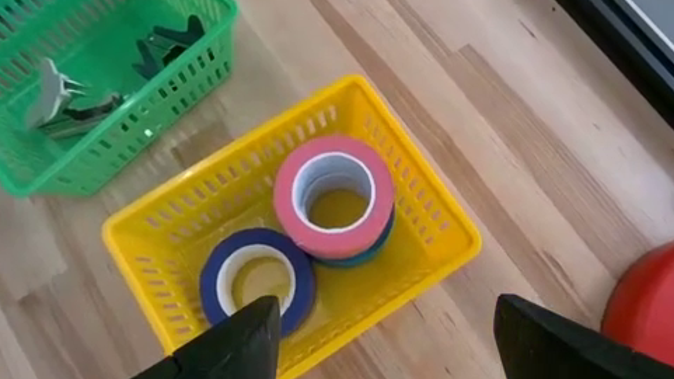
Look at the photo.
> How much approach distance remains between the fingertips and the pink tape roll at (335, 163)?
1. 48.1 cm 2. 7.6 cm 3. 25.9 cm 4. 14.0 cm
4. 14.0 cm
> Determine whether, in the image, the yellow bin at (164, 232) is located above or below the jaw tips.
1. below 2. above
2. above
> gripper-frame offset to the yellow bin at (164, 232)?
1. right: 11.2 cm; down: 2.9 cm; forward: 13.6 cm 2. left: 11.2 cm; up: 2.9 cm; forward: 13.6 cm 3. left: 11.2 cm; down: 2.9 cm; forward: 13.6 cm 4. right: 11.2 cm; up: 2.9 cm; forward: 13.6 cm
3. left: 11.2 cm; down: 2.9 cm; forward: 13.6 cm
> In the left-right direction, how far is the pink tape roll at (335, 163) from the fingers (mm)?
Left: 18 mm.
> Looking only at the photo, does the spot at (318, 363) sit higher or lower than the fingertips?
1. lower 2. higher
1. lower
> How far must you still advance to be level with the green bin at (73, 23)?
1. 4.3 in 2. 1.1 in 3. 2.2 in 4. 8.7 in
4. 8.7 in
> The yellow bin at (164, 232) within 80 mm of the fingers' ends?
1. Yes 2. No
2. No
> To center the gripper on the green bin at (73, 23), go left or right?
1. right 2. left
2. left
